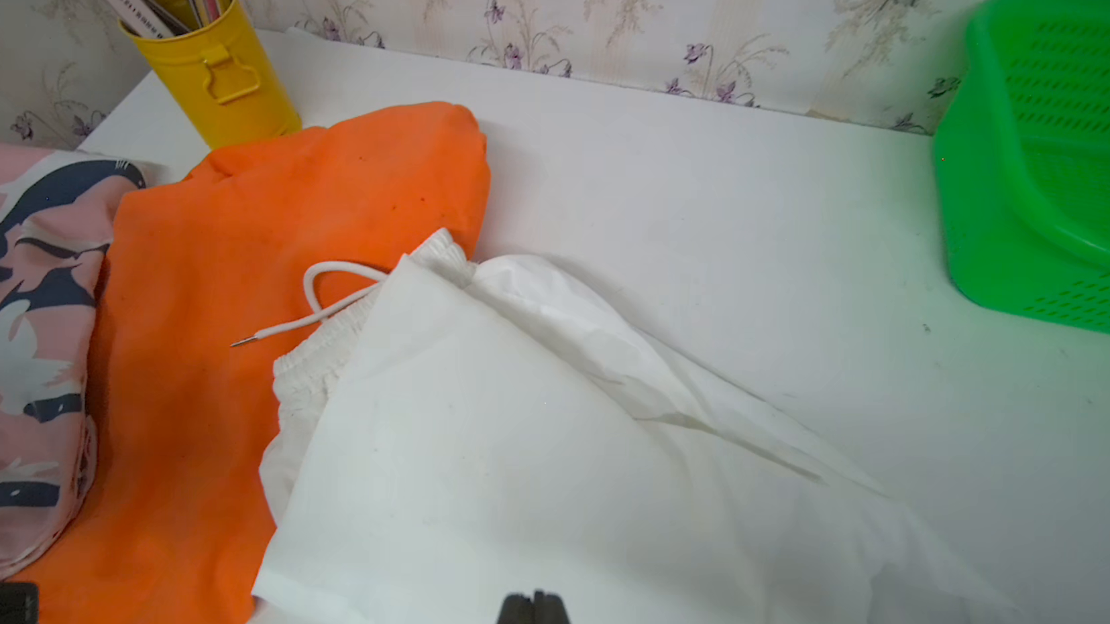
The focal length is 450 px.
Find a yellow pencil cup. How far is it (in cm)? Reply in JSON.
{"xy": [212, 67], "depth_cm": 38.2}
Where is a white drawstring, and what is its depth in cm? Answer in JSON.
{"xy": [320, 268], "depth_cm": 34.3}
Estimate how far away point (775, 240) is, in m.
0.385
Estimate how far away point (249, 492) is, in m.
0.283
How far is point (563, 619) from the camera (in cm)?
8.4
